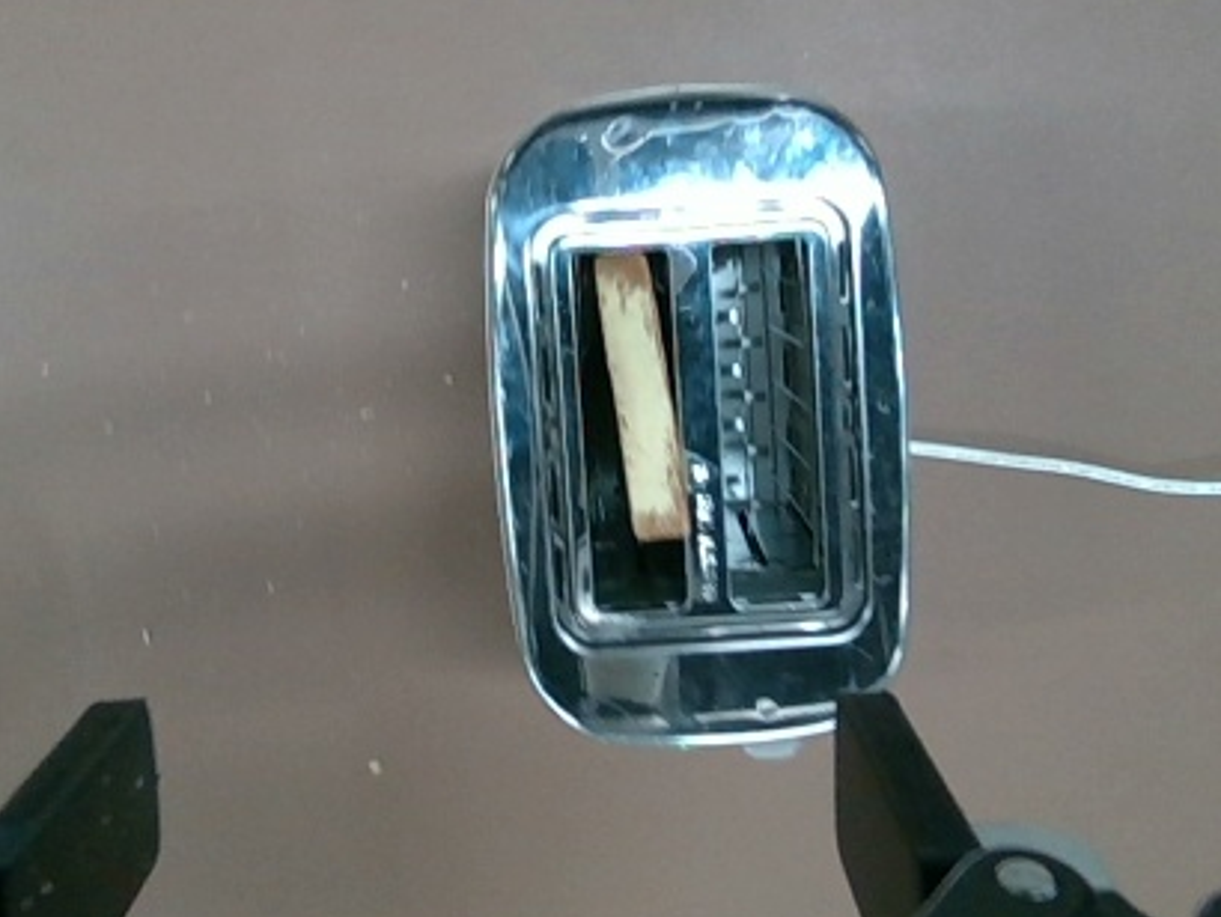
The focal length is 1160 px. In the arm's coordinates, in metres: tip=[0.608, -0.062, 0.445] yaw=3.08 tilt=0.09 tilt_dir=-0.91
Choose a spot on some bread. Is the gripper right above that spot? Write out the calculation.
Bread: pixel (644, 391)
Where the gripper would land: (582, 419)
Error right in the picture ≈ 0.023 m
Error up in the picture ≈ 0.010 m
Picture right, in the arm's axes = (cos(yaw), sin(yaw)) = (cos(3.08), sin(3.08)) = (-0.998, 0.062)
Picture up, in the arm's axes = (-sin(yaw), cos(yaw)) = (-0.062, -0.998)
Move = error right × picture right + error up × picture up = 0.023 × (-0.998, 0.062) + 0.010 × (-0.062, -0.998) = (-0.024, -0.009) m
Goal = tip + move = (0.608, -0.062) + (-0.024, -0.009) = (0.584, -0.071) m
Distance to move = √((-0.024)² + (-0.009)²) = 0.026 m
Lined up (within 0.02 m)? 0.026 ≥ 0.02, so no
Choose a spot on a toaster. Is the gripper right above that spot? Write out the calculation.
Toaster: pixel (698, 427)
Where the gripper would land: (582, 419)
Error right in the picture ≈ 0.043 m
Error up in the picture ≈ -0.003 m
Picture right, in the arm's axes = (cos(yaw), sin(yaw)) = (cos(3.08), sin(3.08)) = (-0.998, 0.062)
Picture up, in the arm's axes = (-sin(yaw), cos(yaw)) = (-0.062, -0.998)
Move = error right × picture right + error up × picture up = 0.043 × (-0.998, 0.062) + (-0.003) × (-0.062, -0.998) = (-0.043, 0.006) m
Goal = tip + move = (0.608, -0.062) + (-0.043, 0.006) = (0.565, -0.056) m
Distance to move = √((-0.043)² + 0.006²) = 0.043 m
Lined up (within 0.02 m)? 0.043 ≥ 0.02, so no
